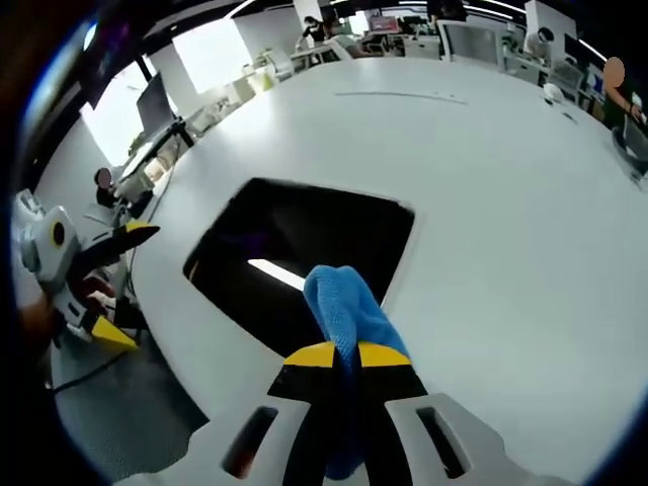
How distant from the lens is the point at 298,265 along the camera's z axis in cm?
17.8

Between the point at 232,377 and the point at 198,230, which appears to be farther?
the point at 198,230

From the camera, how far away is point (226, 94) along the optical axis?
10.741ft

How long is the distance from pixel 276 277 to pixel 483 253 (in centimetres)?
17.5

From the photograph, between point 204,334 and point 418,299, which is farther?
point 204,334

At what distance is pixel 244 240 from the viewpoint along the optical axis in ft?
0.693

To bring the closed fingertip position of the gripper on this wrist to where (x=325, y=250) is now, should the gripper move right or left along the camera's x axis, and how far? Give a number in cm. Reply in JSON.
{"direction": "left", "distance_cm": 2.2}

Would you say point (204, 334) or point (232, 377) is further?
point (204, 334)

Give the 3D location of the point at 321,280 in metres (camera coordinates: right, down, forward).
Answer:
(-0.010, 0.020, 0.128)

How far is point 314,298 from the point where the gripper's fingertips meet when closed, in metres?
0.036

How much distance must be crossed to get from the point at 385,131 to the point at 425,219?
0.169 metres

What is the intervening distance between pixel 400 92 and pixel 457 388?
494 mm

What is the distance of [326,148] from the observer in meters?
0.273

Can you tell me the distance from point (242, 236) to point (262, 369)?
138mm

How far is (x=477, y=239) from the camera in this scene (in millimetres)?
154

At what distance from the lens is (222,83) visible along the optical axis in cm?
314.1

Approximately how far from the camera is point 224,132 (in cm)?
48.5

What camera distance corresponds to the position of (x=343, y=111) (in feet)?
1.106

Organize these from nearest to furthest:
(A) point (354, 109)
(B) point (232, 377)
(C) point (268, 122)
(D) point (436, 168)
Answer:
(B) point (232, 377) → (D) point (436, 168) → (A) point (354, 109) → (C) point (268, 122)

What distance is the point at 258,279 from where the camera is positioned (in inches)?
7.08

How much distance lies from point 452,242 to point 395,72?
62.0 centimetres

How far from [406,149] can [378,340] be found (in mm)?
223

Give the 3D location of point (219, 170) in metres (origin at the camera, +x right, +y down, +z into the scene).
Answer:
(-0.222, -0.145, 0.336)

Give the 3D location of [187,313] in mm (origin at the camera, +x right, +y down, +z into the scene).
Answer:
(-165, 72, 184)

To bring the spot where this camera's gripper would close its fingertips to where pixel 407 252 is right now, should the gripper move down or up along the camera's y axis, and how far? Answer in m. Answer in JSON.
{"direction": "up", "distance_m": 0.052}

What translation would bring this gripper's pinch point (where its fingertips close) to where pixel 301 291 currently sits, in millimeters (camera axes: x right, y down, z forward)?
(-40, -22, 37)

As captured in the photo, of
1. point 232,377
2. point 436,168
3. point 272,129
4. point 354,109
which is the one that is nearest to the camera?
point 232,377
